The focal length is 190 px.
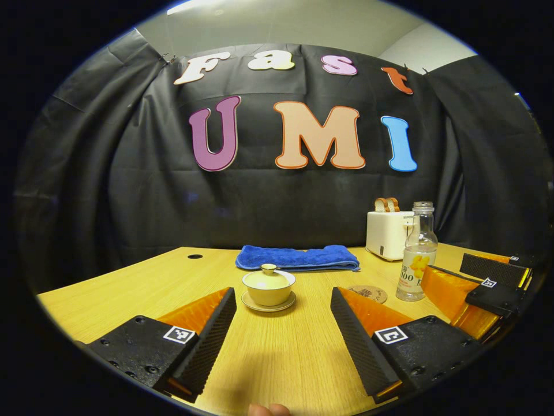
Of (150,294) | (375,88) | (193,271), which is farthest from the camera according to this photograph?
(375,88)

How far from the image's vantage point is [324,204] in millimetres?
650

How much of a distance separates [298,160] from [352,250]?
421 mm

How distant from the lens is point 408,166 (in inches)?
23.89

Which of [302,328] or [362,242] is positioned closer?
[302,328]

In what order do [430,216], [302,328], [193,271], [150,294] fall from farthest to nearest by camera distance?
1. [193,271]
2. [150,294]
3. [430,216]
4. [302,328]

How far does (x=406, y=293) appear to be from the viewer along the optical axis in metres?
0.223

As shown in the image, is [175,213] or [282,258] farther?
[175,213]

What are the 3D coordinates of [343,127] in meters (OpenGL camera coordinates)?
(0.250, 0.350, -0.609)

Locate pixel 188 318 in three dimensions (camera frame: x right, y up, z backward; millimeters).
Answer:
(-57, -78, -87)

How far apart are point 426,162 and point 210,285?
94.6 cm

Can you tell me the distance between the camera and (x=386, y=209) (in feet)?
1.656

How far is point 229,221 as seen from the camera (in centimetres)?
68.3

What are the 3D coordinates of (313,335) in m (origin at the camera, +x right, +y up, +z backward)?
(0.045, -0.186, -0.180)

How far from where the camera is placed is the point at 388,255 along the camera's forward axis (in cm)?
44.8

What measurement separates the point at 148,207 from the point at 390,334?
2.705ft

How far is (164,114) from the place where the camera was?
2.062 feet

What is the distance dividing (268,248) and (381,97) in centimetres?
89.6

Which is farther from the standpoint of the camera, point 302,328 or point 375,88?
point 375,88

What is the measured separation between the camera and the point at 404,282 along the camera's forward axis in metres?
0.229

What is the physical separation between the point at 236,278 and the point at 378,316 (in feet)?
1.219

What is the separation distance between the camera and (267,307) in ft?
0.811

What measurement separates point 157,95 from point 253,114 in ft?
1.804
